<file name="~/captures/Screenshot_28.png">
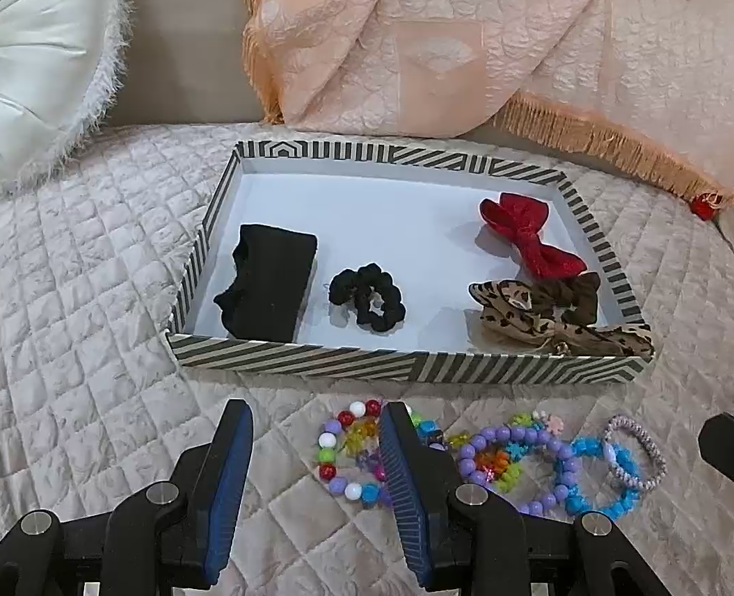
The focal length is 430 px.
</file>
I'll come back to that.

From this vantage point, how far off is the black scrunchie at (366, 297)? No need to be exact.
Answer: 29 cm
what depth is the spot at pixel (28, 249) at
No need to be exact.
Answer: 31 cm
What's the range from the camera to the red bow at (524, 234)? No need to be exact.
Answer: 33 cm
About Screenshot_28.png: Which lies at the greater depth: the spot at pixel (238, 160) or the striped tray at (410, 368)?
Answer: The spot at pixel (238, 160)
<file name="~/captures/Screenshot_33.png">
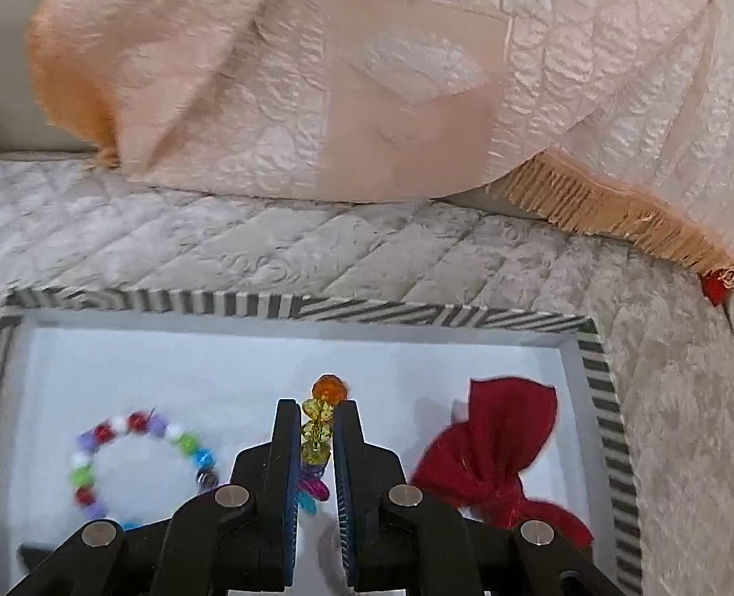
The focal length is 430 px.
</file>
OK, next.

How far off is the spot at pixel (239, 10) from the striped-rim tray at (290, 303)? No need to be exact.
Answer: 15 cm
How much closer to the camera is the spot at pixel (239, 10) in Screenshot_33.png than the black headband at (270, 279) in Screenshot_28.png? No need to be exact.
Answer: 9 cm
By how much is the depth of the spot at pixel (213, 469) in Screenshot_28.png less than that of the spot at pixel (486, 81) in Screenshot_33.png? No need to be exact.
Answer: 13 cm
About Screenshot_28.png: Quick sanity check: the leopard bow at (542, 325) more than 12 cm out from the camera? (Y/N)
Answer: Y
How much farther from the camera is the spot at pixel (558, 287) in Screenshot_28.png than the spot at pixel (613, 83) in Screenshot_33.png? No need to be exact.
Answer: 10 cm
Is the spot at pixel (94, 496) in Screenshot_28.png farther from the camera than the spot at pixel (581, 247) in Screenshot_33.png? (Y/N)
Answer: N
